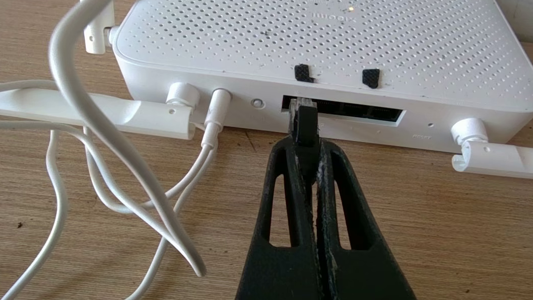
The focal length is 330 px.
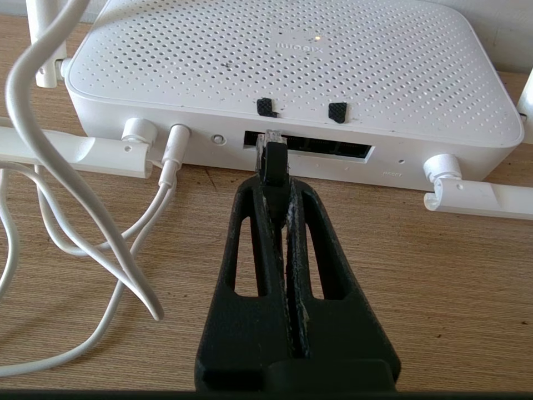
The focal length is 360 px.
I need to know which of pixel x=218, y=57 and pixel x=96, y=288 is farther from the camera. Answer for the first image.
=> Of the pair pixel x=218, y=57 and pixel x=96, y=288, the one farther out is pixel x=218, y=57.
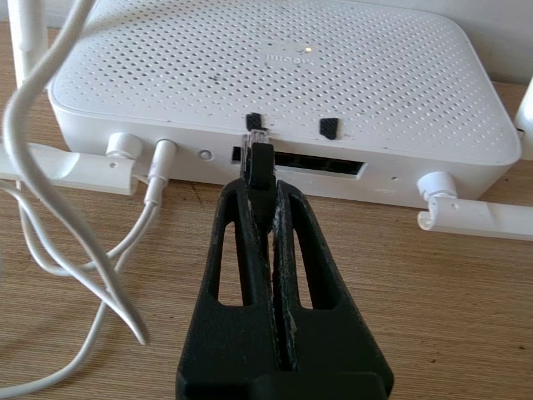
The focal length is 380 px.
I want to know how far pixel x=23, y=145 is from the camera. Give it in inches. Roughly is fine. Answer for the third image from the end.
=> The depth at pixel x=23, y=145 is 6in.
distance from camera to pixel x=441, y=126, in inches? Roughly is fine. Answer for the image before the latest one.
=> Pixel x=441, y=126 sits 7in from the camera.
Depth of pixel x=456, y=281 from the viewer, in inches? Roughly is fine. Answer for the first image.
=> From where the picture was taken, pixel x=456, y=281 is about 5in away.
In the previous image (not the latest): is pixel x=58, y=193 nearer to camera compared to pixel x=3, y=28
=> yes
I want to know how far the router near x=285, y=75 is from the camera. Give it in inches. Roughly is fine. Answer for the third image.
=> The router near x=285, y=75 has a depth from the camera of 7in.
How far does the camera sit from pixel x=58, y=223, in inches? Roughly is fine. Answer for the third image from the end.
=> The camera sees pixel x=58, y=223 at a depth of 5in.
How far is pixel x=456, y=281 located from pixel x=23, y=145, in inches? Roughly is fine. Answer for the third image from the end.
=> distance from pixel x=456, y=281 to pixel x=23, y=145 is roughly 8in
